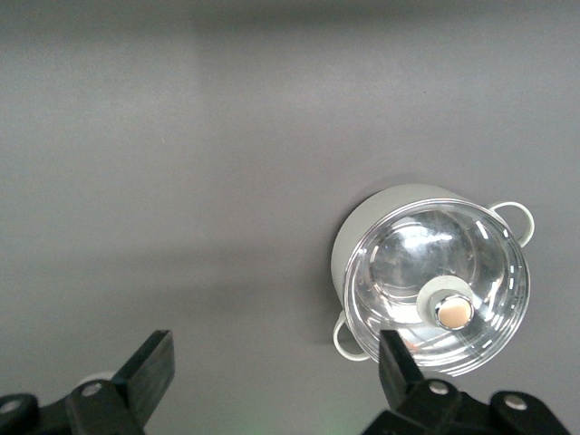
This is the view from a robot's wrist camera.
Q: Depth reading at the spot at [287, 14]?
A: roughly 19.8 inches
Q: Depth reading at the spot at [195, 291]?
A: roughly 23.4 inches
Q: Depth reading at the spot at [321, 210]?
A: roughly 22.3 inches
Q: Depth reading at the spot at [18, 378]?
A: roughly 24.6 inches
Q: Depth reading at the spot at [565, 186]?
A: roughly 22.0 inches
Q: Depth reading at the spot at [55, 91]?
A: roughly 20.6 inches
